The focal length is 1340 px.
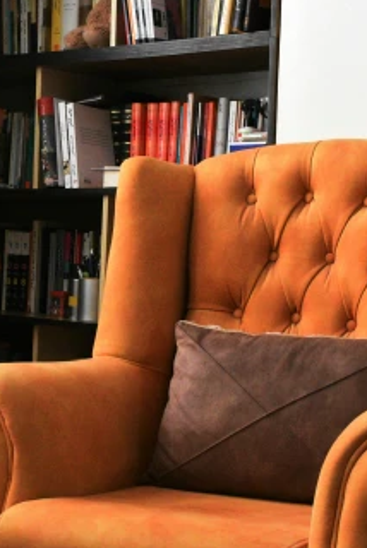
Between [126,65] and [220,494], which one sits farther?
[126,65]

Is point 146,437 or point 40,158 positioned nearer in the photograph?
point 146,437

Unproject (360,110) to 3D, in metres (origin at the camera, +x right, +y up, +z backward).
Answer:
(0.38, 0.35, -2.90)

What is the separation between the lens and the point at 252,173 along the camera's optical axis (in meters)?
2.65

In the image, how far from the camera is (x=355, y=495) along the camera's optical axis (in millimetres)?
1873

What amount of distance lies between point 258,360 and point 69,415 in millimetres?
339

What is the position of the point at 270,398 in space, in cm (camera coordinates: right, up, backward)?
(15, -21, -230)

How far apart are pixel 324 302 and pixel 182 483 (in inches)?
17.0

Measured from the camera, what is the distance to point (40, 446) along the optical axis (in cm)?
221

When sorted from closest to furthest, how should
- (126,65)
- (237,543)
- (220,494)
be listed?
(237,543) → (220,494) → (126,65)

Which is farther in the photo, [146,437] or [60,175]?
[60,175]

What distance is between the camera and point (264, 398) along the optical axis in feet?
7.55

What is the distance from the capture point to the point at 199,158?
3.36 metres

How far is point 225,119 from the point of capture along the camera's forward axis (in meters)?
3.31

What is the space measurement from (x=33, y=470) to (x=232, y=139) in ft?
4.28

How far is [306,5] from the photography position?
9.84 ft

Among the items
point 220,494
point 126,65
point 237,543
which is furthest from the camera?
point 126,65

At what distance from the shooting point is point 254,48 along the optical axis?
10.4 ft

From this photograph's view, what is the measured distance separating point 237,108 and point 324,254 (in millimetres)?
827

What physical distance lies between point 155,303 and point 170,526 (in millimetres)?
701

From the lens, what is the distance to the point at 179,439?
2.38 meters

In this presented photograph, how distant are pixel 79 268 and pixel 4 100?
73 cm

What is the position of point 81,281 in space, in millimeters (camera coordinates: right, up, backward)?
(-271, -20, -3563)
